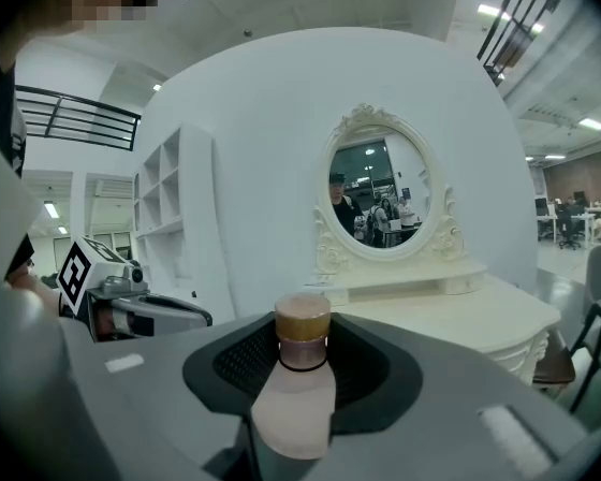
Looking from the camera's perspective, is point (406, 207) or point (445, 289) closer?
point (445, 289)

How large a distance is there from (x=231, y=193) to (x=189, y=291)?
77.4cm

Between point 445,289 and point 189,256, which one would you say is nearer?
point 445,289

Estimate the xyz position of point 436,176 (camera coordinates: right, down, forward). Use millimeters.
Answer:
(559, -263, 517)

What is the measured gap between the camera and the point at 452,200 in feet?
1.63

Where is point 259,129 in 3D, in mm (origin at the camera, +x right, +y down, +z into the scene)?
(-254, -661, 844)

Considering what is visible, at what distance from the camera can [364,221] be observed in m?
0.69

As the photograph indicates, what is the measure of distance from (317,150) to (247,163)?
0.44m

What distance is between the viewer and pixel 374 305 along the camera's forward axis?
0.57 metres

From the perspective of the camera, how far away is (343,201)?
2.338 feet

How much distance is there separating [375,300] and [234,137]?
1.22m

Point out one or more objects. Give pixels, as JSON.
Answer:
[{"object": "small pale pink bottle", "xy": [298, 388]}]

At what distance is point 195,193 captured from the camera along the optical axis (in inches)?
34.42

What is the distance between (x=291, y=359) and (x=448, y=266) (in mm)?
729

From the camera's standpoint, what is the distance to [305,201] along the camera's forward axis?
781mm

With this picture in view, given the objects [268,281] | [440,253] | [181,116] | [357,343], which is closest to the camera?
[357,343]

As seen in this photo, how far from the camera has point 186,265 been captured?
118.6 cm

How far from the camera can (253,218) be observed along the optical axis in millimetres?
916
